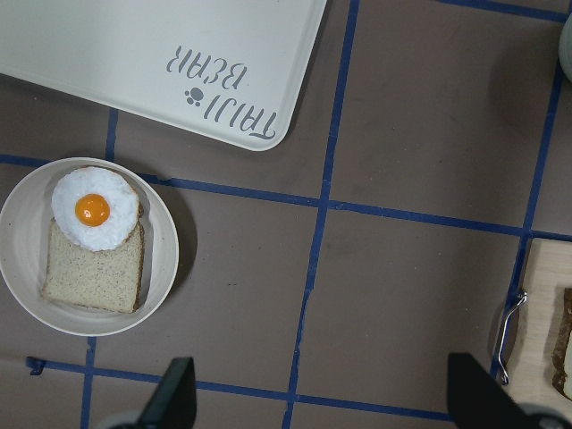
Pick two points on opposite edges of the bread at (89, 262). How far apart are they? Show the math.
Physical size ≈ 10.3 cm
Edges: (48, 258), (141, 268)
Size in pixels = √((141 − 48)² + (268 − 258)²) = 94 px
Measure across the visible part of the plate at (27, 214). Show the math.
Physical size ≈ 19.7 cm
Edges: (89, 158), (89, 335)
Size in pixels = 335 − 158 = 177 px
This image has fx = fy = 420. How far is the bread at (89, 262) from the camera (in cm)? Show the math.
Depth = focal length × physical size ÷ size in pixels = 420 × 10.3 ÷ 94 = 46.0 cm
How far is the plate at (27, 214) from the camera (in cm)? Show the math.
Depth = focal length × physical size ÷ size in pixels = 420 × 19.7 ÷ 177 = 46.7 cm
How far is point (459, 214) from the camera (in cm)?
47.5
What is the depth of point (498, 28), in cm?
44.9
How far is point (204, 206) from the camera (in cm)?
47.3
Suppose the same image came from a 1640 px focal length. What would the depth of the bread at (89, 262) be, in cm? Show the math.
Depth = focal length × physical size ÷ size in pixels = 1640 × 10.3 ÷ 94 = 179.7 cm
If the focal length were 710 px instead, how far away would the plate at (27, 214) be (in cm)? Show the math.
Depth = focal length × physical size ÷ size in pixels = 710 × 19.7 ÷ 177 = 79.0 cm
